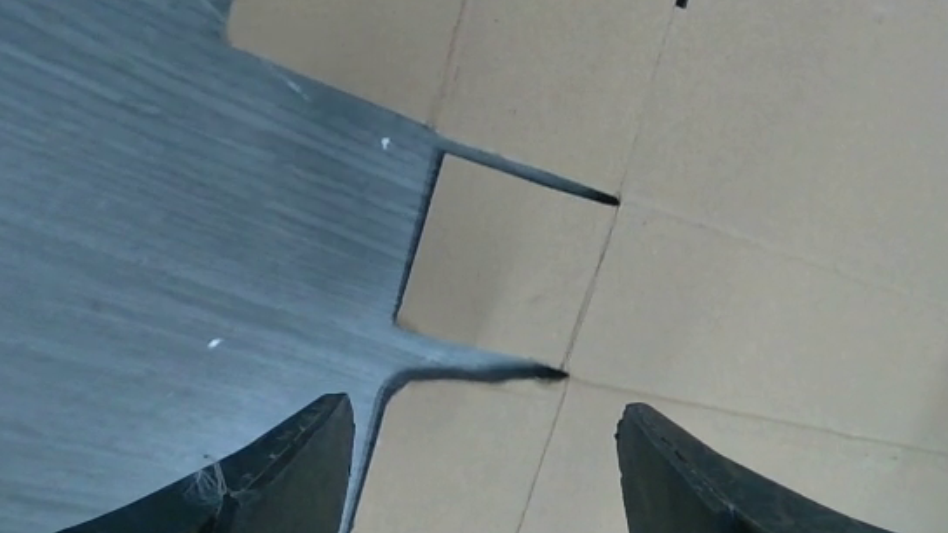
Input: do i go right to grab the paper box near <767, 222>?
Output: yes
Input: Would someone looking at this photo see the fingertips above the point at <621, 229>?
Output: no
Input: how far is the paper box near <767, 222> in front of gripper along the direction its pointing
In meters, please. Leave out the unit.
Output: 0.111
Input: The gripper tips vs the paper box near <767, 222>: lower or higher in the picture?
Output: lower
